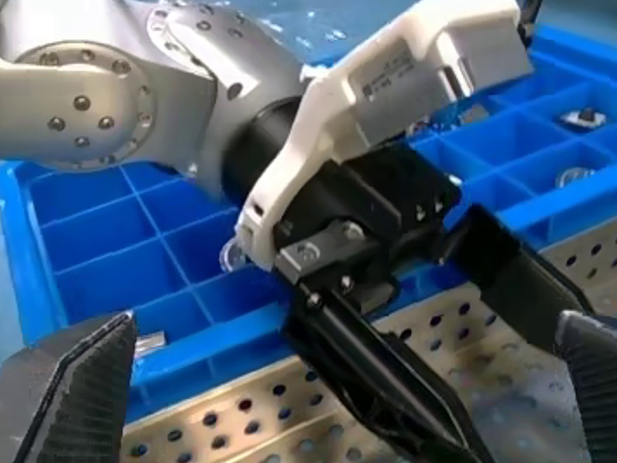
[INFO] point (235, 144) depth: 239 mm
[INFO] point (334, 139) depth from viewpoint: 209 mm
[INFO] point (559, 80) camera depth: 450 mm
[INFO] depth to point (460, 50): 178 mm
[INFO] point (209, 348) distance from lens: 242 mm
